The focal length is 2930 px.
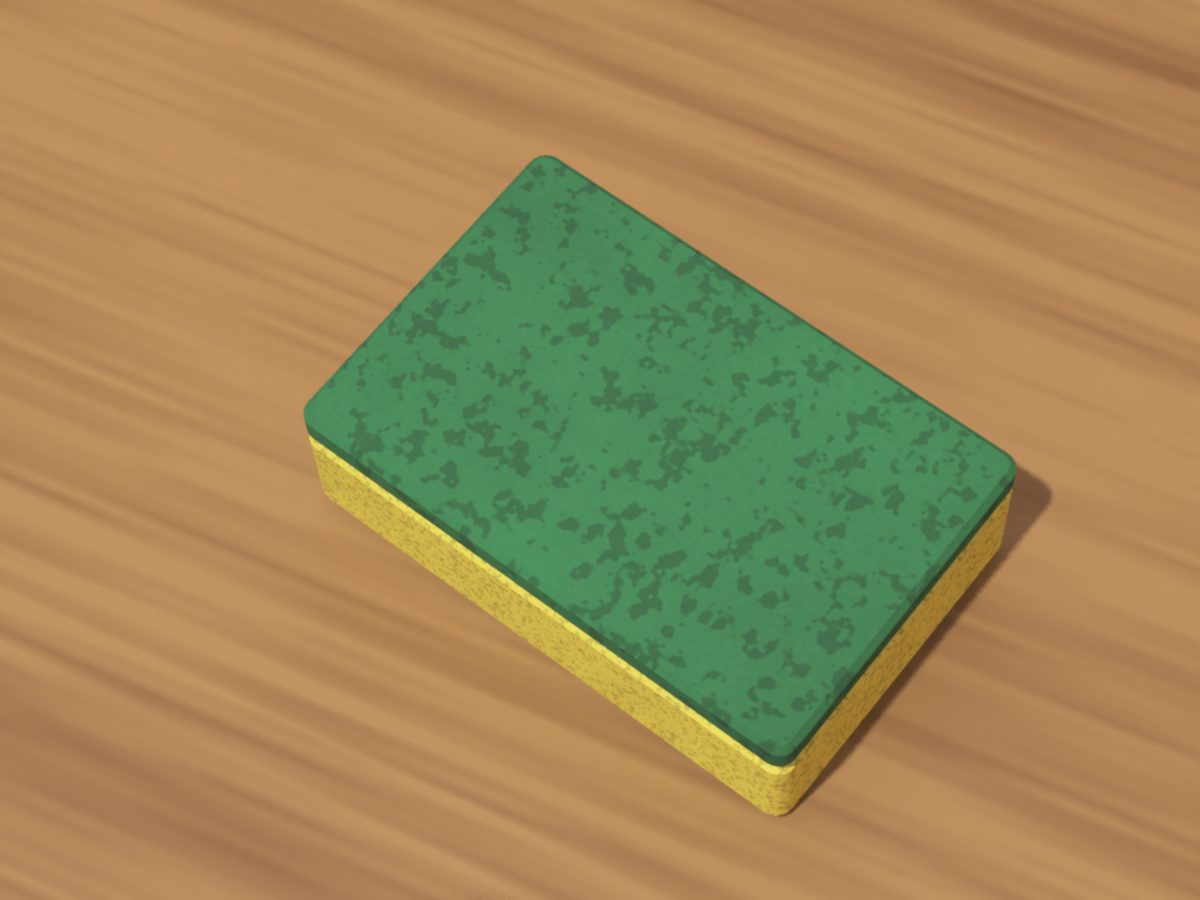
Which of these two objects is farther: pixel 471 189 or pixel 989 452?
pixel 471 189

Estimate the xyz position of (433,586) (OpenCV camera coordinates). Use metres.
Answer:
(-0.024, 0.020, 0.428)

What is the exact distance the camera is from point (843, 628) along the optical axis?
0.394 meters

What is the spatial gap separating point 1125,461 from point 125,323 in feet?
0.501

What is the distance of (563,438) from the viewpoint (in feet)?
1.339

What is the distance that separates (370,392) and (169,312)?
52 millimetres

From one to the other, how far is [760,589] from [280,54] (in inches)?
5.23

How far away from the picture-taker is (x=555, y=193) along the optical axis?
0.426m

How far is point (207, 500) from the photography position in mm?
435

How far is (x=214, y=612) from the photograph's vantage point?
1.400 feet

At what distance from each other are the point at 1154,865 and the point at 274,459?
14.1cm

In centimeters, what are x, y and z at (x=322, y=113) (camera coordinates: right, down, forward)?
(-4.4, -5.3, 46.6)

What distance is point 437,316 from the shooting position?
41.8 cm

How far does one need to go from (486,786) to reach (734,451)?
0.194 ft

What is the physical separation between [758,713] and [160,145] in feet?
0.473

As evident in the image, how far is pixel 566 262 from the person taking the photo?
1.382ft

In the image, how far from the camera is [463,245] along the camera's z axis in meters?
0.423

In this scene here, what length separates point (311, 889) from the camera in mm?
407

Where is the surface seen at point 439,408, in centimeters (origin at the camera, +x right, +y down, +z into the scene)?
(-2.3, -0.6, 41.1)
